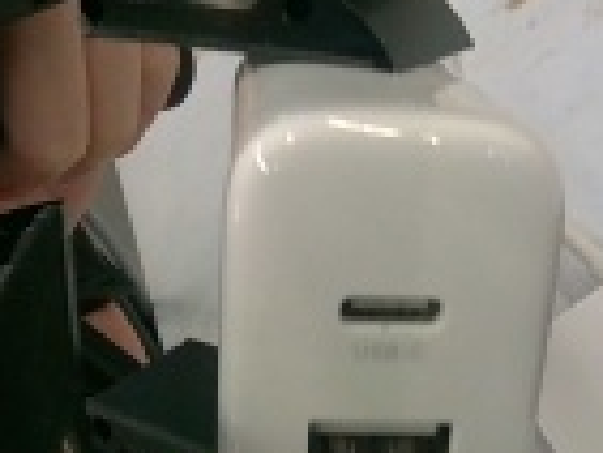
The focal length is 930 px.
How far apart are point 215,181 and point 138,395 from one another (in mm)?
341

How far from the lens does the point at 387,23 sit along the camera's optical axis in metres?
0.110

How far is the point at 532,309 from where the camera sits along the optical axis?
0.108 m

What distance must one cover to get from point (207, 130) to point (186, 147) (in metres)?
0.015

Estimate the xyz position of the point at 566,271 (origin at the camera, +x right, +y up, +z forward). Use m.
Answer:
(0.091, -0.015, 0.326)

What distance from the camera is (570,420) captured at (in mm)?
266

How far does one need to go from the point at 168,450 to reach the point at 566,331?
0.187m

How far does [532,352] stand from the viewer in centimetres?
10.9

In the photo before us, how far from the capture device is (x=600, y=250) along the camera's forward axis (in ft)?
1.054

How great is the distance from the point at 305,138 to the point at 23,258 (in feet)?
0.093

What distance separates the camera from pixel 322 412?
108 mm

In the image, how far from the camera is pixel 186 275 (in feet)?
1.447

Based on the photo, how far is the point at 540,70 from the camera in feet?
1.262

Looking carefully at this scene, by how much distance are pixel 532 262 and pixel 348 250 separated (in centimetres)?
2.1

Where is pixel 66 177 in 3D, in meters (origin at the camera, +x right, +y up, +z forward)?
(-0.050, 0.011, 0.195)

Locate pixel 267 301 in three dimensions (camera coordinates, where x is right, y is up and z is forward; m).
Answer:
(-0.004, -0.008, 0.105)

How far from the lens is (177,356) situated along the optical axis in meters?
0.140
